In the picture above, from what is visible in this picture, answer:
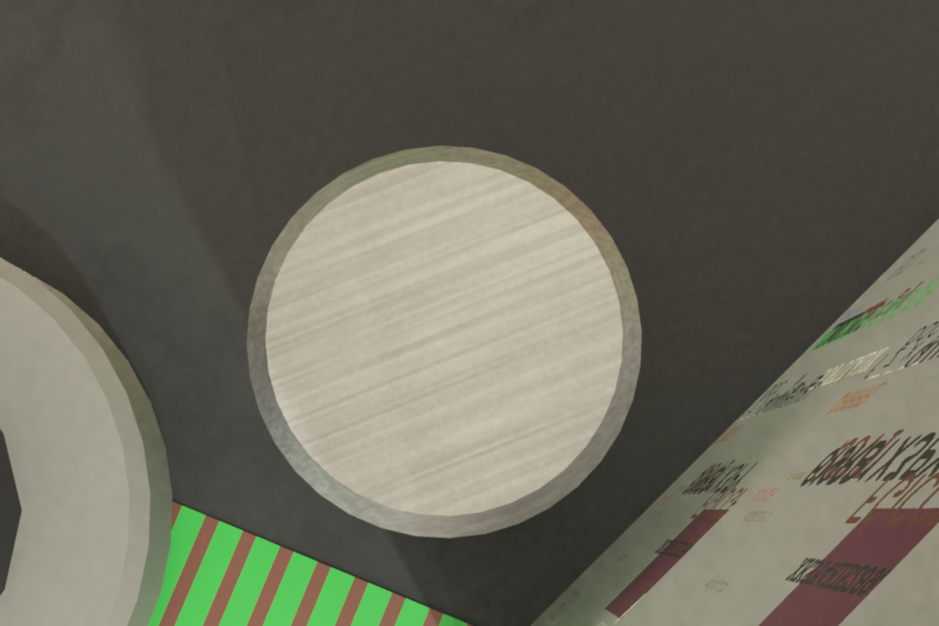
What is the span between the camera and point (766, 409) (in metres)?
0.342

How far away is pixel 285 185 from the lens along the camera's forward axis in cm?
38.5

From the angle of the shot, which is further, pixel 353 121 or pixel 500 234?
pixel 353 121

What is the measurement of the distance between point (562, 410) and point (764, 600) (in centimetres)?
9.4

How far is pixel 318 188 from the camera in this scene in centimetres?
38.5

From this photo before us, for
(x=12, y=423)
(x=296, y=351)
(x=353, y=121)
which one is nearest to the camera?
(x=296, y=351)

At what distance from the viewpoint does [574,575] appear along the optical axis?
0.372m

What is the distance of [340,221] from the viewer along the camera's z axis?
0.891ft

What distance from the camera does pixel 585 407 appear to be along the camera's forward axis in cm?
26.7

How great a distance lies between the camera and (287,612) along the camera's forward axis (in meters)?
0.369

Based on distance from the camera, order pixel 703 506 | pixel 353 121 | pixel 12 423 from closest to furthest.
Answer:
pixel 703 506
pixel 12 423
pixel 353 121

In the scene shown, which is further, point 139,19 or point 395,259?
point 139,19

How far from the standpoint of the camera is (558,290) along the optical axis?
0.270m

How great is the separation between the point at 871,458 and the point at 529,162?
0.204 m

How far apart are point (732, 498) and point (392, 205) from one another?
83 mm

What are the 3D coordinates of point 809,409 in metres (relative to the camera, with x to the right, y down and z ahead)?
(0.066, 0.019, 0.283)

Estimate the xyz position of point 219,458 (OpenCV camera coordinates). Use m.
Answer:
(-0.064, 0.037, 0.375)

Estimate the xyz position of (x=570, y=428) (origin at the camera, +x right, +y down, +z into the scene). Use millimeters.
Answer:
(18, 21, 267)

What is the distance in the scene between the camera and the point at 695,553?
0.249 m

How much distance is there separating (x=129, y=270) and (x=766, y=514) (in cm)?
21.1
